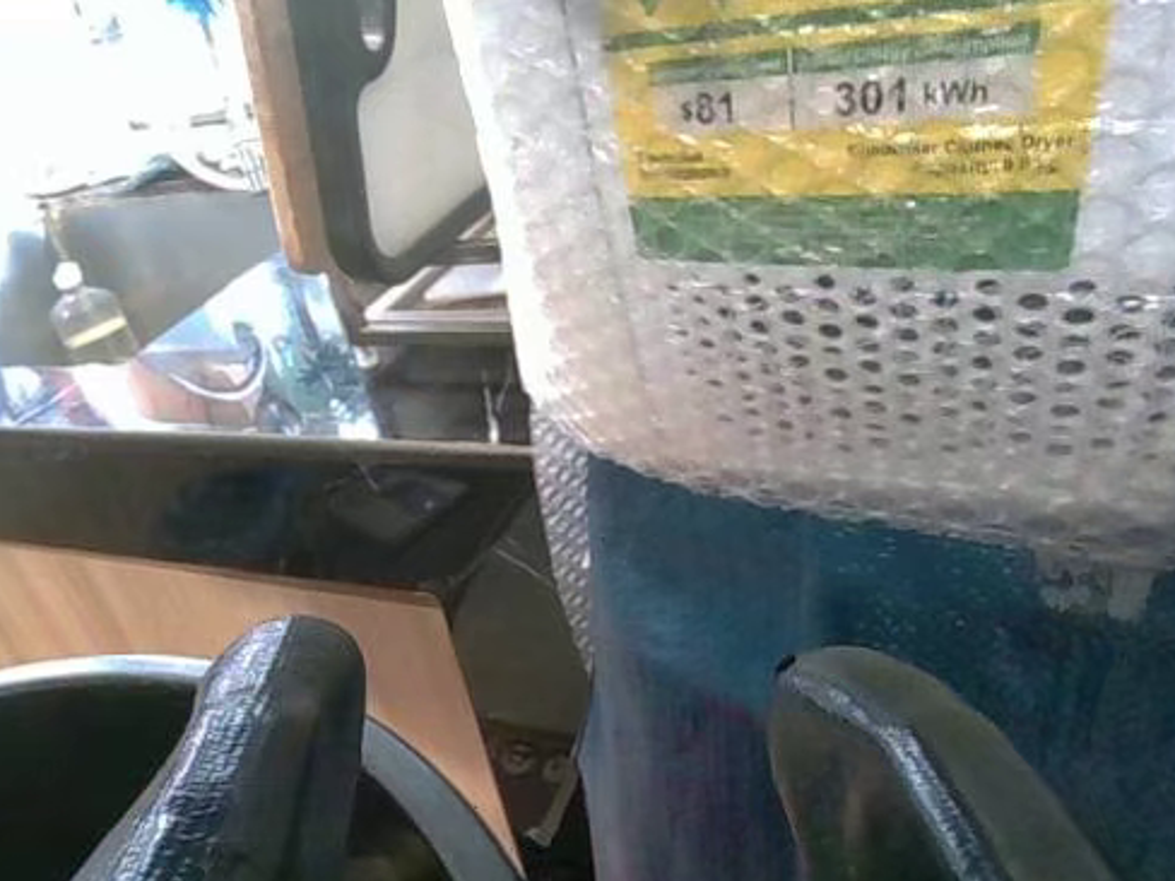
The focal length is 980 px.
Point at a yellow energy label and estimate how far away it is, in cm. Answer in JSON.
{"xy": [884, 133], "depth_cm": 16.6}
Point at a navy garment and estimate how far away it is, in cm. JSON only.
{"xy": [1108, 672], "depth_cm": 21.1}
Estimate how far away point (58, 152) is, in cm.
111.8
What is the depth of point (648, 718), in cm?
35.5
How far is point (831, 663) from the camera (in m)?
0.092
